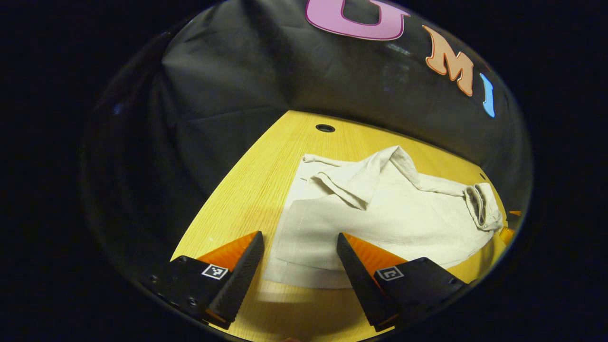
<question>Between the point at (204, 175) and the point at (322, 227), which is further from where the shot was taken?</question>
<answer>The point at (204, 175)</answer>
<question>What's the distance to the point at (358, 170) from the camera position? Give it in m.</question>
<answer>About 0.204 meters</answer>
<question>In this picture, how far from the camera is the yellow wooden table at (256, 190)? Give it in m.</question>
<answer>About 0.184 meters</answer>
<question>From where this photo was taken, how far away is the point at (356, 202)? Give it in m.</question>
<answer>About 0.169 meters</answer>
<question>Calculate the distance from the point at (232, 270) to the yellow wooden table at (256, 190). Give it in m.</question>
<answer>About 0.124 meters</answer>
